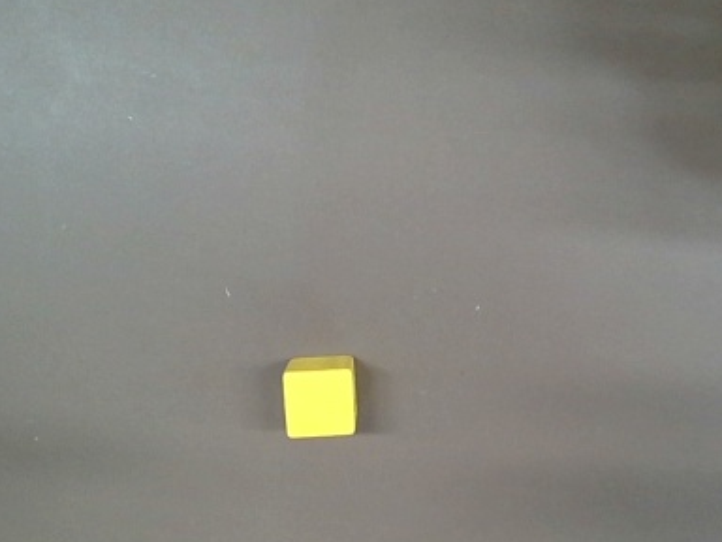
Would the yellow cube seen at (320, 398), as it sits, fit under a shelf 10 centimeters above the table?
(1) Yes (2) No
1

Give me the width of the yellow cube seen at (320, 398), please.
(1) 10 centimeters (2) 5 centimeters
2

